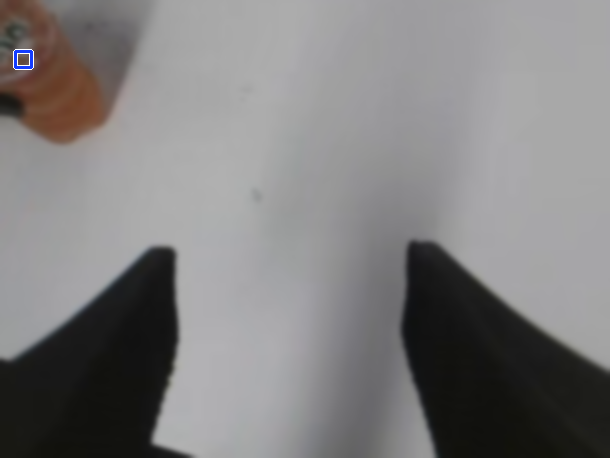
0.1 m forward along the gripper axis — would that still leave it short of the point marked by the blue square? Yes
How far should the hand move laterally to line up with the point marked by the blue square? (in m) 0.143 m to the left
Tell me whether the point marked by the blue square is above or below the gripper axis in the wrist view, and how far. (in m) 0.009 m up
